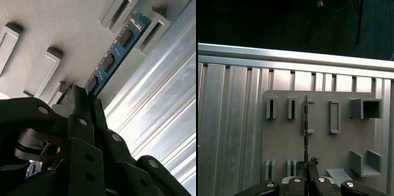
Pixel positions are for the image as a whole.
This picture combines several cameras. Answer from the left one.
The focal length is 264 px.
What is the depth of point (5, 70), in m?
0.287
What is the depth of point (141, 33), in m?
0.138
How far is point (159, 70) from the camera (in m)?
0.275
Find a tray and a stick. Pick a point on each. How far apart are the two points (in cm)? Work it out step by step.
Tray: at (52, 8), depth ≈ 25.1 cm
Stick: at (114, 54), depth ≈ 14.8 cm
Difference in the image plane ≈ 8.2 cm
Depth difference = 25.1 − 14.8 = 10.3 cm
Straight-line distance = √(difference in the image plane² + depth difference²) = √(8.2² + 10.3²) = 13.2 cm
